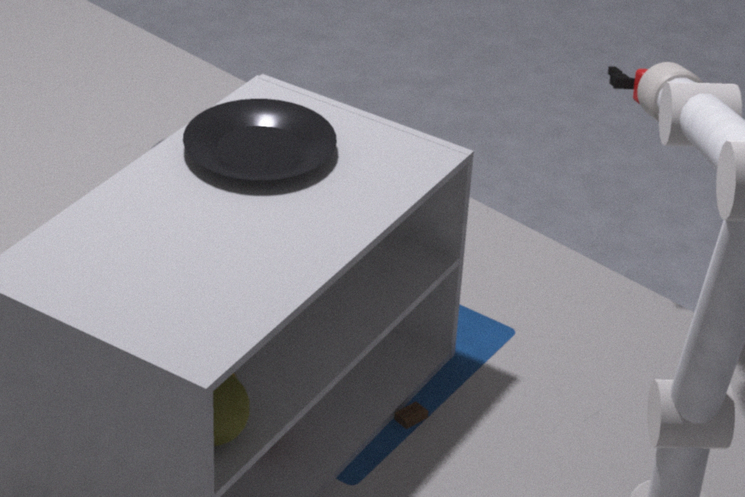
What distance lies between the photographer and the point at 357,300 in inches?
72.88

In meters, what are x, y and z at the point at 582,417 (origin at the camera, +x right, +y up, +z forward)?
(0.239, -0.192, 1.935)

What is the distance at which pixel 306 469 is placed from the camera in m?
1.830

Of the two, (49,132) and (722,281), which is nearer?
(722,281)

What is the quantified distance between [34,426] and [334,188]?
391mm

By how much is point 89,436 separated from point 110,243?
7.51 inches

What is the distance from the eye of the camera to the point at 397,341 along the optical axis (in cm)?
201.6

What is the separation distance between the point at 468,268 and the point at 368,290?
320mm

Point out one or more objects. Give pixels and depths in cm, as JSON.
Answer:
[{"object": "plate", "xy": [259, 139], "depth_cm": 184.3}]

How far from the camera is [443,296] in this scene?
6.450 ft

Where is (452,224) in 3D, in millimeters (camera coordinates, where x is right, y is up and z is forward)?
(90, 27, 1904)

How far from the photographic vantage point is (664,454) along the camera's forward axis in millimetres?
1716

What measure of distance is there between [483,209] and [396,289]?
1.402ft

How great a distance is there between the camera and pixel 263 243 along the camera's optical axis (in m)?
1.694

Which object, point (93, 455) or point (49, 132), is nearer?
point (93, 455)

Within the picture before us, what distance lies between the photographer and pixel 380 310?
1.839 meters

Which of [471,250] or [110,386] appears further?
[471,250]

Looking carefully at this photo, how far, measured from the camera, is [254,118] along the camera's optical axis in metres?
1.870
